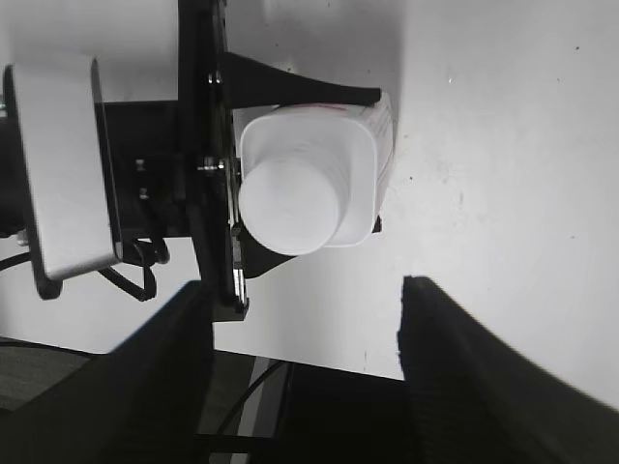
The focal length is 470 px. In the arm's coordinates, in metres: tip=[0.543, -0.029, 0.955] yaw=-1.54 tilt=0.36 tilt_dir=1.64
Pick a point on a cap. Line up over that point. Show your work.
Cap: pixel (288, 205)
Going straight down, the gripper lands at: (372, 201)
Error right in the picture: about -0.025 m
Error up in the picture: about 0.007 m
Picture right, in the arm's axes = (cos(yaw), sin(yaw)) = (cos(-1.54), sin(-1.54)) = (0.031, -1.000)
Picture up, in the arm's axes = (-sin(yaw), cos(yaw)) = (1.000, 0.031)
Move = error right * picture right + error up * picture up = -0.025 * (0.031, -1.000) + 0.007 * (1.000, 0.031) = (0.006, 0.025) m
New position = tip + move = (0.543, -0.029) + (0.006, 0.025) = (0.549, -0.004) m
Distance to move = sqrt(0.006^2 + 0.025^2) = 0.026 m
Lined up before the move (within 0.02 m)? 0.026 >= 0.02, so no
